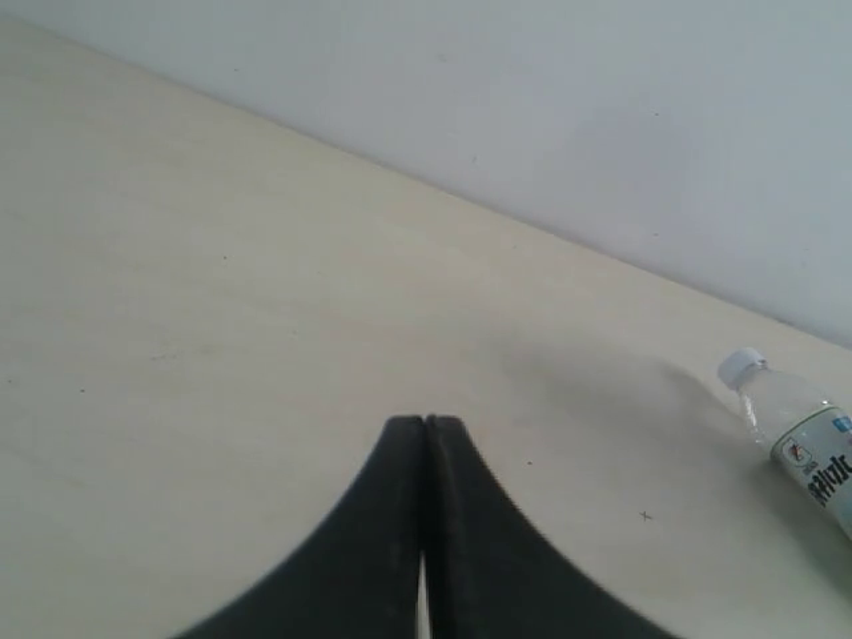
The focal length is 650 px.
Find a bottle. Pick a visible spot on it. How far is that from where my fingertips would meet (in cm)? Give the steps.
Where the fingertips would meet: at (432, 464), depth: about 12.0 cm
Bottle: at (806, 446), depth: about 53.5 cm
Forward = object depth - fingertip depth = 53.5 - 12.0 = 41.5 cm
Right of the fingertips: about 30.8 cm
Down from the fingertips: about 9.5 cm
Distance = sqrt(forward^2 + right^2 + down^2) = sqrt(41.5^2 + 30.8^2 + 9.5^2) = 52.5 cm
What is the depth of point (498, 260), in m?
0.638
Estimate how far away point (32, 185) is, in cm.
42.2
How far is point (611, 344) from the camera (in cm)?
60.8
